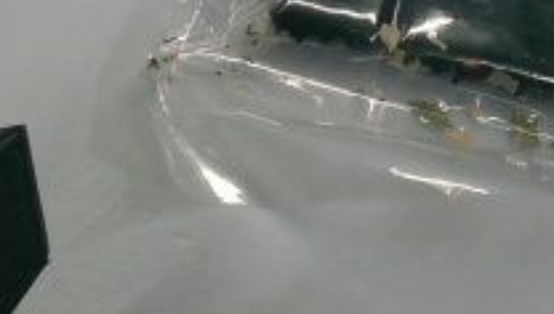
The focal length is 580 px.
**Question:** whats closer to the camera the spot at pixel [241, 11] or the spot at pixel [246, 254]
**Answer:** The spot at pixel [246, 254] is nearer the lens.

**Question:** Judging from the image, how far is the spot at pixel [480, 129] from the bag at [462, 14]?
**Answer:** About 3.1 centimetres.

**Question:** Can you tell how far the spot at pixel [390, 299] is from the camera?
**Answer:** The depth is 13.1 centimetres.

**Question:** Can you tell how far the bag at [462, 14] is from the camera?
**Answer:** Roughly 15.5 centimetres.

